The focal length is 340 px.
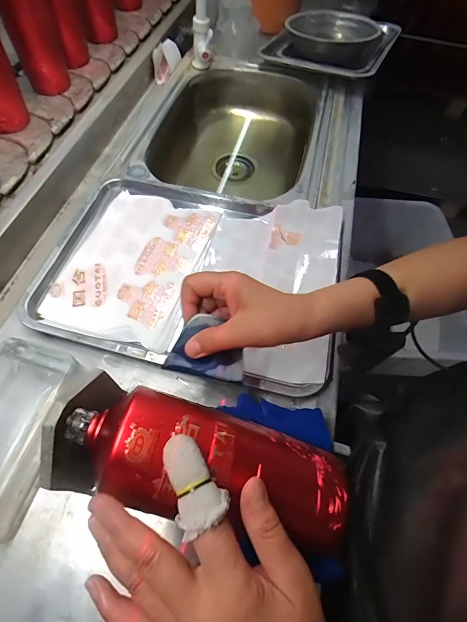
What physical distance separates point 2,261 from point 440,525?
1.799 feet

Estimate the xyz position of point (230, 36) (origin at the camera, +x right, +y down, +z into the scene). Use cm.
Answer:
(-0.8, -62.1, 72.4)

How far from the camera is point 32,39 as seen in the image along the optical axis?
52.8 centimetres

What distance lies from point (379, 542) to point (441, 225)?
3.669ft

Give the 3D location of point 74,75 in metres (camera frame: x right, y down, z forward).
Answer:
(-0.329, -0.485, 0.648)

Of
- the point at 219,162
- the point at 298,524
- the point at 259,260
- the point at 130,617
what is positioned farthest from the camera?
the point at 219,162

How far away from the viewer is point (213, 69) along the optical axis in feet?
2.44

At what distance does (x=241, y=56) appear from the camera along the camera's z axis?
0.74 m

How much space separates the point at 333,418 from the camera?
0.38m

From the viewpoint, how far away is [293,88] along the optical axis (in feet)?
2.41

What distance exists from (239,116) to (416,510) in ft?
2.52

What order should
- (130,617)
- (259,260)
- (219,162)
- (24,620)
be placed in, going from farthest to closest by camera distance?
(219,162)
(259,260)
(24,620)
(130,617)

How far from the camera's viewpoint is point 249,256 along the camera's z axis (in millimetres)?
484

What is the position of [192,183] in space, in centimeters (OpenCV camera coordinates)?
(-10.7, -32.7, 83.7)

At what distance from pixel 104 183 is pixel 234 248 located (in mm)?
234

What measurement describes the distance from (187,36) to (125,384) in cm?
79.3

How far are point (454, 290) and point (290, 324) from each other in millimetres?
181

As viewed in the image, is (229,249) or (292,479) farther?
(229,249)

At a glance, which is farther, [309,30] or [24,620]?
[309,30]

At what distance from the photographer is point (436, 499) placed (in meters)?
0.26

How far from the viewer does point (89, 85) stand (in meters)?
0.62

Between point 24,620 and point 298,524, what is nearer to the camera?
point 298,524

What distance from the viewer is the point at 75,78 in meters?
0.64
